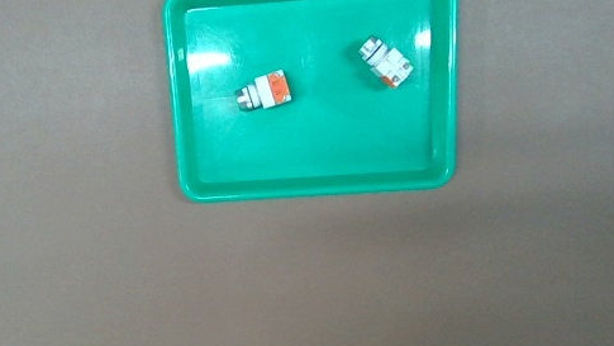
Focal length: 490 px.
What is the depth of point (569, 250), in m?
0.631
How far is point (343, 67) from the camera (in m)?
0.591
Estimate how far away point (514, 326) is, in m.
0.656
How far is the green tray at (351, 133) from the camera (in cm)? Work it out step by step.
Real size ≈ 33.1 cm
Edges: (172, 98), (455, 75)
Size in pixels = √((455 − 172)² + (98 − 75)²) = 284 px
Distance = focal length × real size ÷ size in pixels = 490 × 33.1 ÷ 284 = 57.1 cm
